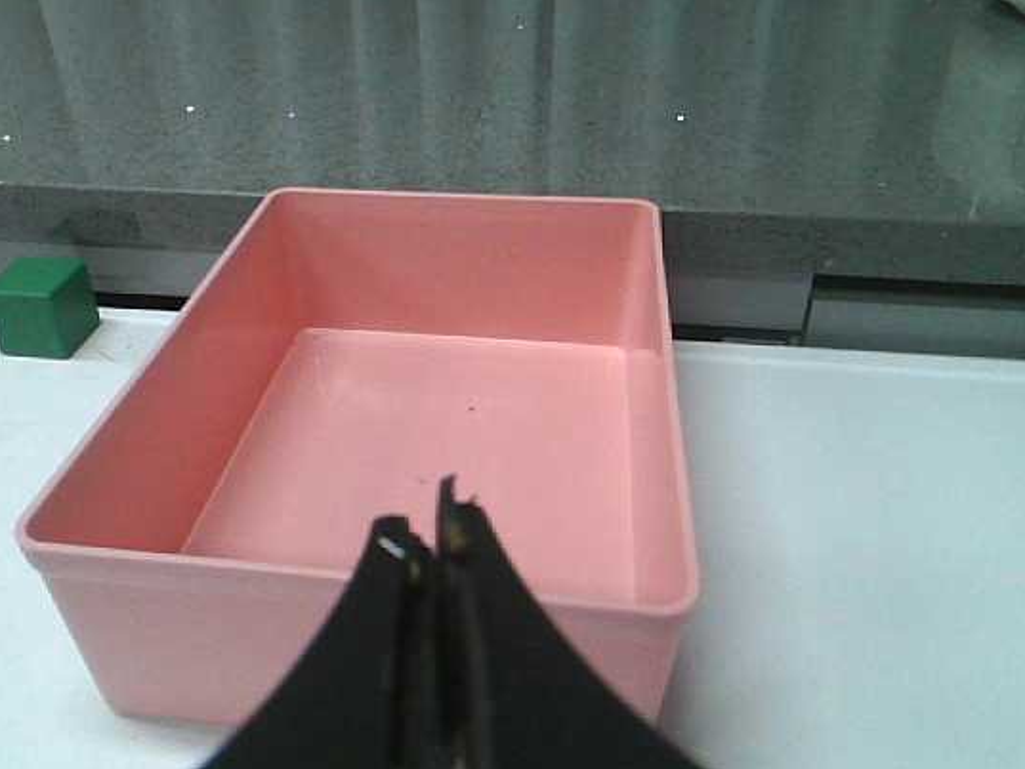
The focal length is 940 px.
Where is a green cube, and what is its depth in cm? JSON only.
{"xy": [41, 302], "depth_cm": 59.8}
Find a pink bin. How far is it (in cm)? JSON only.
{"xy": [378, 344], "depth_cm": 61.4}
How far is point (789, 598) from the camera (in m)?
0.431
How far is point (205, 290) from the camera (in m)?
0.482
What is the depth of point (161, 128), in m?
0.719
